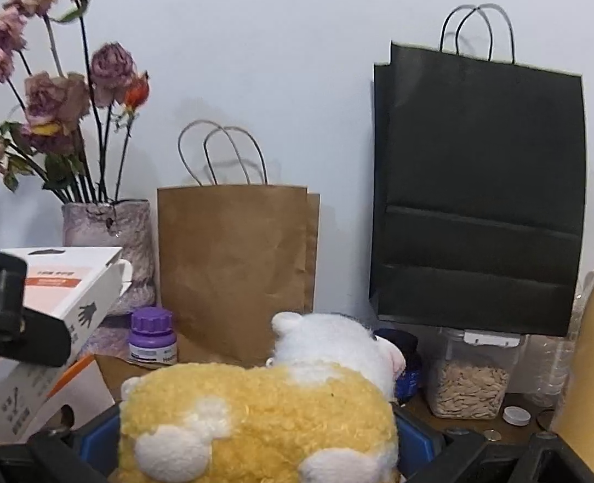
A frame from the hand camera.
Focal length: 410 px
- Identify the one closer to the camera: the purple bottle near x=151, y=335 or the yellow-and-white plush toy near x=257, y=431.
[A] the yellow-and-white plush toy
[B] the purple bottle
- [A] the yellow-and-white plush toy
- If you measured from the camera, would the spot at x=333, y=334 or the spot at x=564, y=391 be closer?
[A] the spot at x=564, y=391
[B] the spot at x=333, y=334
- [B] the spot at x=333, y=334
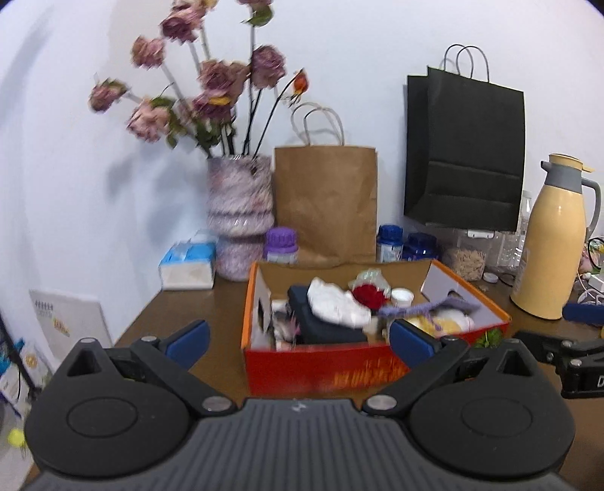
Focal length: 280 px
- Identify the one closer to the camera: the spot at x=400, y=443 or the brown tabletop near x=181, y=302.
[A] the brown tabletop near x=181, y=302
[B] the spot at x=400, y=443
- [B] the spot at x=400, y=443
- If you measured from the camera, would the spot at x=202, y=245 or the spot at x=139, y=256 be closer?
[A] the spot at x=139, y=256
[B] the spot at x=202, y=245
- [B] the spot at x=202, y=245
